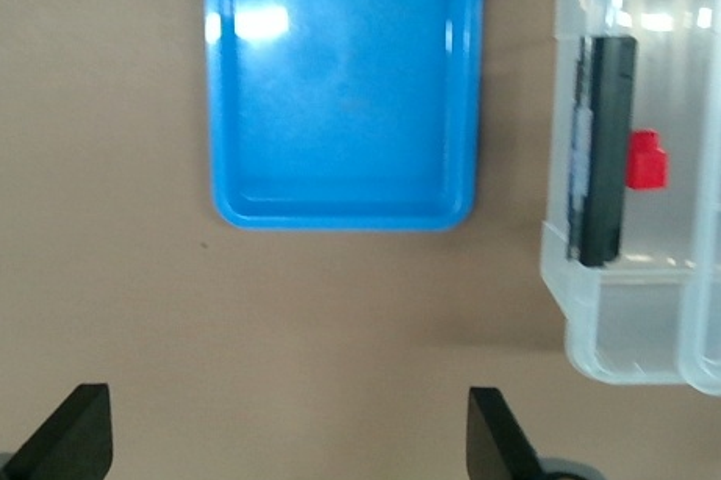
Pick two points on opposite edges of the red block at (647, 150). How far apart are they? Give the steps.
Real span ~ 6.1 cm
Opposite edges: (647, 128), (647, 189)
Apparent span = 189 - 128 = 61 px
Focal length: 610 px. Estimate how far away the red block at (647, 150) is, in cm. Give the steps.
Depth = focal length * real span / apparent span = 610 * 6.1 / 61 = 61.0 cm
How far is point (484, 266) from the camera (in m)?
0.656
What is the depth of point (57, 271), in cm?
67.0
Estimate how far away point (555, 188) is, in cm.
62.0
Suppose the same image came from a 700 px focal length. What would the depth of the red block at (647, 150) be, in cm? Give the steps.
Depth = focal length * real span / apparent span = 700 * 6.1 / 61 = 70.0 cm
